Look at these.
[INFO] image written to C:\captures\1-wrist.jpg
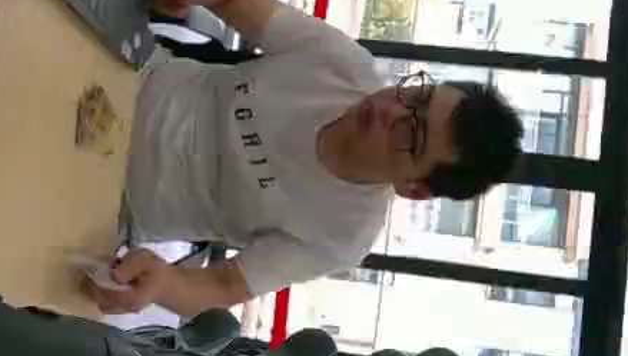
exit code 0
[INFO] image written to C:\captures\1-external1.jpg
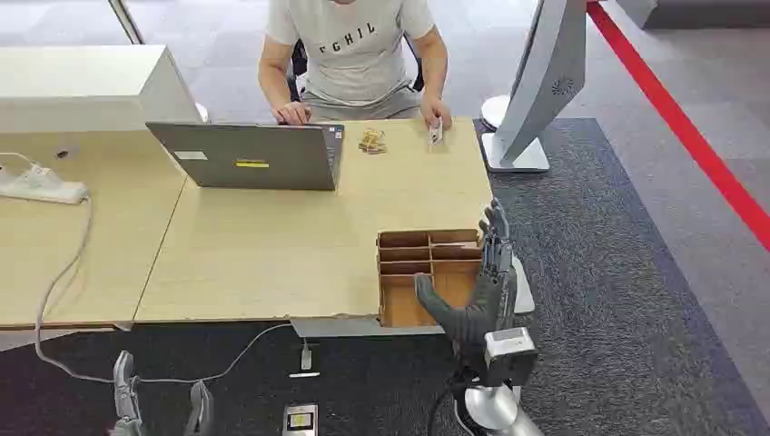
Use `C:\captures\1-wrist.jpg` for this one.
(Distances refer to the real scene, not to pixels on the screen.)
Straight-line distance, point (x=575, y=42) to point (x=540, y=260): 1.23 meters.
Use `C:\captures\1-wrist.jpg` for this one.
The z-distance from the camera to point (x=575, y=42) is 3.44 meters.
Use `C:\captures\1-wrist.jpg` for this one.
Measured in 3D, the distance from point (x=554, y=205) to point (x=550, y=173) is 0.18 meters.
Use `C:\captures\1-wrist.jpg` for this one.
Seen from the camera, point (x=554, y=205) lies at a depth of 3.49 meters.
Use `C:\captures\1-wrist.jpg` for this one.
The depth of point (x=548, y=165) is 3.49 meters.
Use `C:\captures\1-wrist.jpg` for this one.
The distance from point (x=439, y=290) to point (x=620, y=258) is 0.98 meters.
